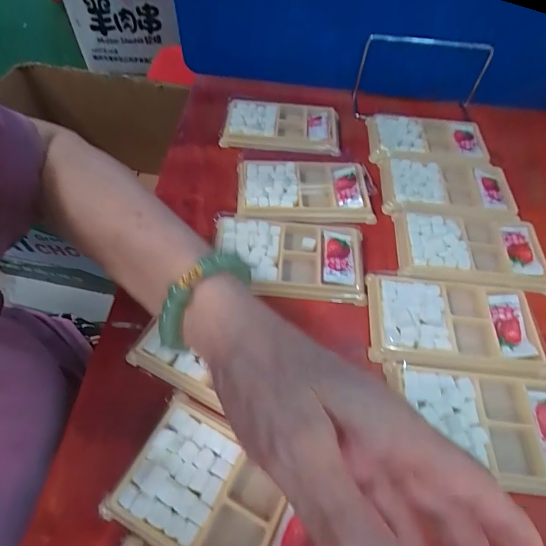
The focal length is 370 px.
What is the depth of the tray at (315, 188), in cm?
37.0
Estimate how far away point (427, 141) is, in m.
0.427
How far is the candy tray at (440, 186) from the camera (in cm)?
39.0
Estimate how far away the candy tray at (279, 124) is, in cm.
42.7
